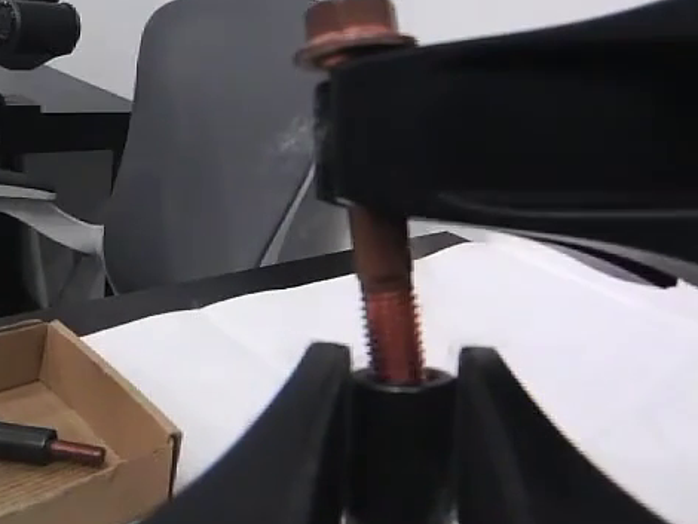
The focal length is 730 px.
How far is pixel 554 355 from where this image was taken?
59.9cm

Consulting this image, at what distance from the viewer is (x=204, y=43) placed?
1083 mm

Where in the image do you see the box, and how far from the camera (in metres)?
[94,392], 0.443 metres

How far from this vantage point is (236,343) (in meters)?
0.56

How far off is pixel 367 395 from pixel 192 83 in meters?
1.04

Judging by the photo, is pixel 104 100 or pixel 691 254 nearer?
pixel 691 254

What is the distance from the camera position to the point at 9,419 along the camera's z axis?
0.45 meters

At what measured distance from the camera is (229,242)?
0.98 metres

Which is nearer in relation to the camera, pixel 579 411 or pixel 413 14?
pixel 579 411

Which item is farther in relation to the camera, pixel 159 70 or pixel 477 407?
pixel 159 70

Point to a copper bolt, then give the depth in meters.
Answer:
(386, 273), 0.113 meters

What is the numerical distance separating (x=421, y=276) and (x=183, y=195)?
47.7cm

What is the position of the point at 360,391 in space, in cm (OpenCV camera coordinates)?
(0.2, 1.9, 11.1)

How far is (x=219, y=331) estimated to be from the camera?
0.58 metres

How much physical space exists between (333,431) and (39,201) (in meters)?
1.24

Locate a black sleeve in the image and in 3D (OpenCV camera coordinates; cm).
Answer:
[397, 466], at (0.7, 3.0, 10.9)

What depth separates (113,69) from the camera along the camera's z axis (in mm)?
1457

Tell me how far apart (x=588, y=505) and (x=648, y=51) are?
0.07 meters

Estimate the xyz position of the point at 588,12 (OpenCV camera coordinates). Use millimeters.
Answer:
(238, -247, 702)

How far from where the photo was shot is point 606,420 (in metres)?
0.51
